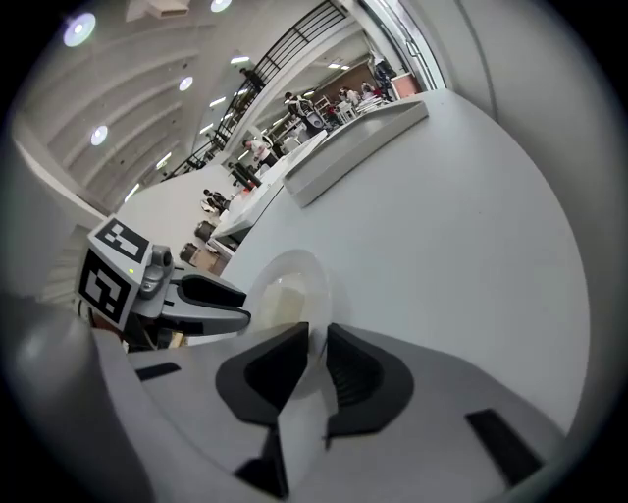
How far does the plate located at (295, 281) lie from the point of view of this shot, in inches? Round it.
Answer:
6in from the camera.
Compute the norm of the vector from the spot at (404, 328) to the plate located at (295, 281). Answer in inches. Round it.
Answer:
Around 5in, point to point.
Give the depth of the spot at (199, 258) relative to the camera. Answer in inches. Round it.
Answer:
It's 126in away.
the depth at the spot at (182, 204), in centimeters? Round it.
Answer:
That's 328cm.
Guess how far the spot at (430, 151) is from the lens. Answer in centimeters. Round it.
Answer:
Roughly 16cm from the viewpoint.
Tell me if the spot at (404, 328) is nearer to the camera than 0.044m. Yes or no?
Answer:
no
